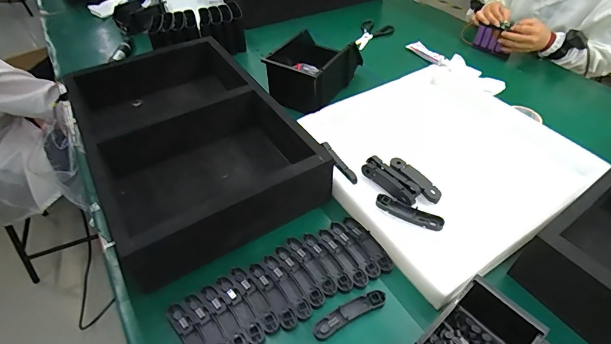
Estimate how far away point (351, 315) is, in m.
0.544
